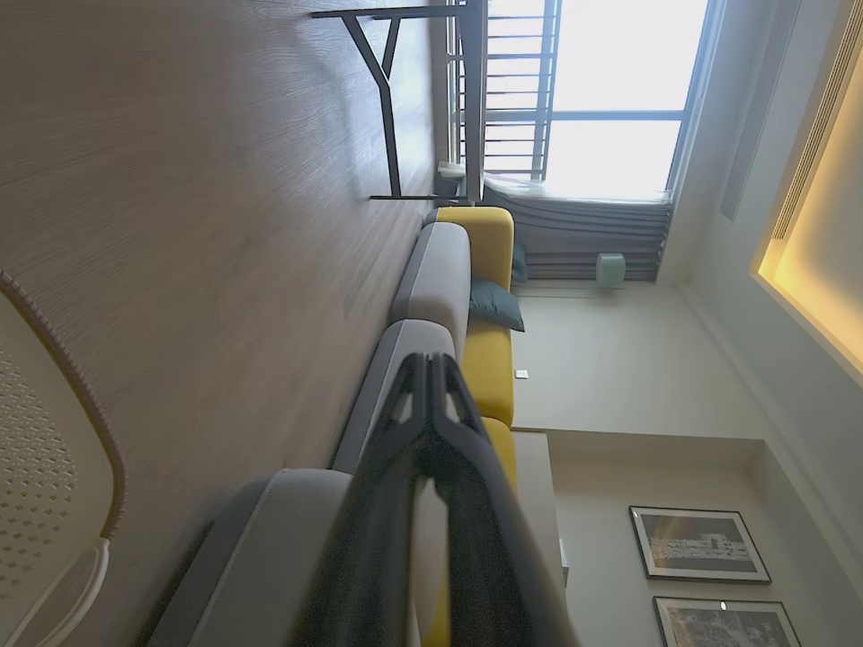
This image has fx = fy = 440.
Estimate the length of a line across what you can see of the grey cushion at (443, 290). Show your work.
Physical size: about 35.6 cm
Edges: (400, 283), (468, 294)
Size in pixels = sqrt((468 - 400)^2 + (294 - 283)^2) = 69 px
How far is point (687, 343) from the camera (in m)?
2.90
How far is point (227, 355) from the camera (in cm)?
83.4
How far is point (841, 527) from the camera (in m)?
1.78
